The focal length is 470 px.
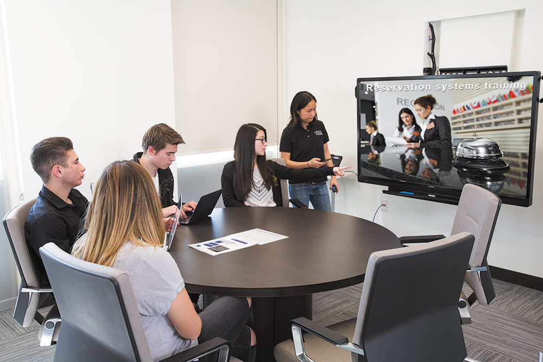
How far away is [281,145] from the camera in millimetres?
4145

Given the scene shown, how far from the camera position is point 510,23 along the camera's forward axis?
3.69 m

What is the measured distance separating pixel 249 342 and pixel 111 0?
271 cm

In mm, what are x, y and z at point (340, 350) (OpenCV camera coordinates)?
(267, 659, 1846)

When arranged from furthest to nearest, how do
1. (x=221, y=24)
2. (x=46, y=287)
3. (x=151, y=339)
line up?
(x=221, y=24) → (x=46, y=287) → (x=151, y=339)

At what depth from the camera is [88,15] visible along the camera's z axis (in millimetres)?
3389

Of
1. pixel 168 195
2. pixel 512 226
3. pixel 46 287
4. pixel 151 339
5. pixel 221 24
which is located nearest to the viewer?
pixel 151 339

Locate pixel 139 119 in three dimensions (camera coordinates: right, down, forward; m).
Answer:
(-1.04, -0.49, 3.75)

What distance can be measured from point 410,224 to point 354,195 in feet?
2.22

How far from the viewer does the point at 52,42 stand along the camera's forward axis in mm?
3227

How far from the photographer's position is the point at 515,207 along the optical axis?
3.82 metres

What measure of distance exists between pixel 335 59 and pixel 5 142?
3.10m

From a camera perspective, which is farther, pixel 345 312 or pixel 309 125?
pixel 309 125

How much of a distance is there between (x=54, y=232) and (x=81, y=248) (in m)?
0.66

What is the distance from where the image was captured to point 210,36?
14.7ft

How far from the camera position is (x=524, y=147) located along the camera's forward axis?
3.31 m

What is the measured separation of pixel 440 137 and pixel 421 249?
96.8 inches

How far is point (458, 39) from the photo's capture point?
13.0ft

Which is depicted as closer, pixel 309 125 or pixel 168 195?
pixel 168 195

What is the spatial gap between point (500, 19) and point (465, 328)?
238 centimetres

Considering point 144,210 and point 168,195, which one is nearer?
point 144,210

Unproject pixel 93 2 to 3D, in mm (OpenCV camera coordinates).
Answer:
(-1274, -1276, 3400)

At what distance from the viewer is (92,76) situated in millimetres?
3457
